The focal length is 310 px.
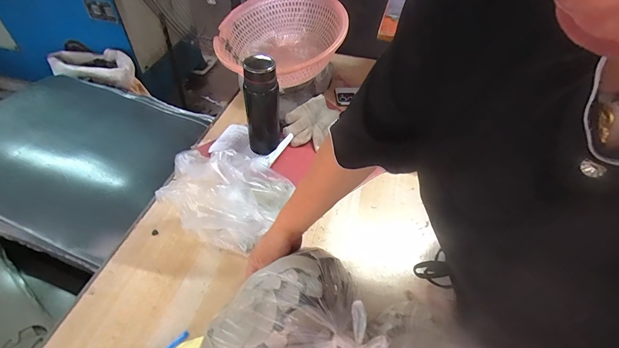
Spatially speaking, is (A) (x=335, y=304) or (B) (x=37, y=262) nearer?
(A) (x=335, y=304)

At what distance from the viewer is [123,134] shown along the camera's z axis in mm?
1153

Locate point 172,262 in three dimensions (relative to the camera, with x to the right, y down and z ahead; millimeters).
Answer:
(-249, 160, 570)

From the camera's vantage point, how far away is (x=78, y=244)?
946 millimetres

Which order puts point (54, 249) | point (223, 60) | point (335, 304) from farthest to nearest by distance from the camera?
point (54, 249), point (223, 60), point (335, 304)

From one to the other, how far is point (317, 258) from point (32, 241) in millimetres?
1026

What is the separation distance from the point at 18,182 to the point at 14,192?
42 millimetres

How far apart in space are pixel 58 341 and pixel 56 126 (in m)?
0.920

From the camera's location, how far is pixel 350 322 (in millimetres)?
410

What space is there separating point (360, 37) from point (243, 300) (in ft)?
3.064

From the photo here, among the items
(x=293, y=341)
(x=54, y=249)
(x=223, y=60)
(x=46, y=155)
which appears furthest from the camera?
(x=46, y=155)

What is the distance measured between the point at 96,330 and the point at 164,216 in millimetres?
216

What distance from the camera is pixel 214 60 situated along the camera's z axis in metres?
2.674

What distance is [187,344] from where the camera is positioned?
1.582ft

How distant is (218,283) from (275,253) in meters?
0.133

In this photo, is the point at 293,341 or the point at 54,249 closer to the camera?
the point at 293,341

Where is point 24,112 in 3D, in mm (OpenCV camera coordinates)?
(-1083, -233, 1196)

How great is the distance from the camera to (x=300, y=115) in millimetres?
785

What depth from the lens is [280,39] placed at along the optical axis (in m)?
0.928

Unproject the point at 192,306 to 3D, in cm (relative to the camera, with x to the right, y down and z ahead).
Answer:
(-19.2, 21.8, 52.0)

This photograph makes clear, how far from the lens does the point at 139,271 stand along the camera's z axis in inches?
21.95

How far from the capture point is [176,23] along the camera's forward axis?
5.290 feet
